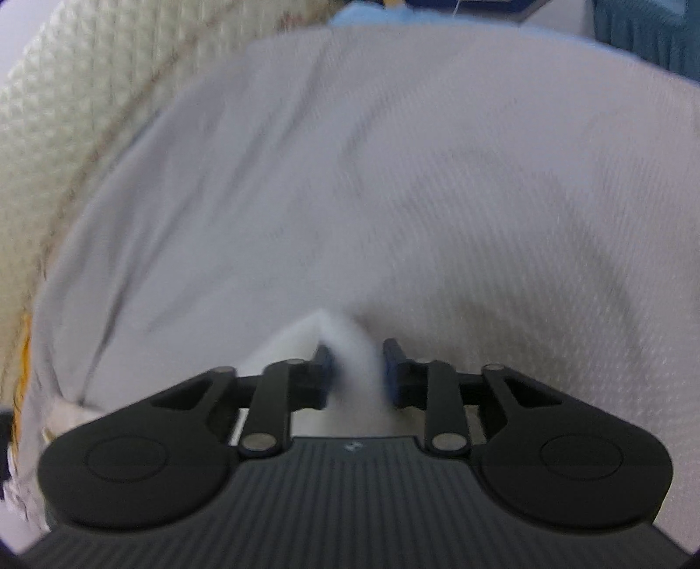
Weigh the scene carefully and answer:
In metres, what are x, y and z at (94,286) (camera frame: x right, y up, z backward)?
(-0.411, -0.019, -0.380)

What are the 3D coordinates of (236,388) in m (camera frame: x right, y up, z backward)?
(-0.032, -0.030, -0.077)

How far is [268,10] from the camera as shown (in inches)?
20.93

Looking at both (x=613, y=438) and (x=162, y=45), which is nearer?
(x=613, y=438)

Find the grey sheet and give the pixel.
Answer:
[394,175]

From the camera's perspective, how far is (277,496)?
40 mm

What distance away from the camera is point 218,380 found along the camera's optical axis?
0.075 m

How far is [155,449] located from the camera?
4.4 cm

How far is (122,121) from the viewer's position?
1.639 ft

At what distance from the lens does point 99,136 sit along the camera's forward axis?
1.582 ft

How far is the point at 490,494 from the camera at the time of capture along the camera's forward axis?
1.58 inches

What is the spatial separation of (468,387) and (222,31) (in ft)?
2.546

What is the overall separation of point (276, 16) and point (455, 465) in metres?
0.827

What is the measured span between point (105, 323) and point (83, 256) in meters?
0.124

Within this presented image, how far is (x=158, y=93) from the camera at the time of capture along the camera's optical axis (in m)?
0.515

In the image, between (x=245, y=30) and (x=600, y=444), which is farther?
(x=245, y=30)

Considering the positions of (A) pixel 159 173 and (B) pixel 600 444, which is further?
(A) pixel 159 173

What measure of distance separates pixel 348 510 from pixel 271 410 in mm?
33
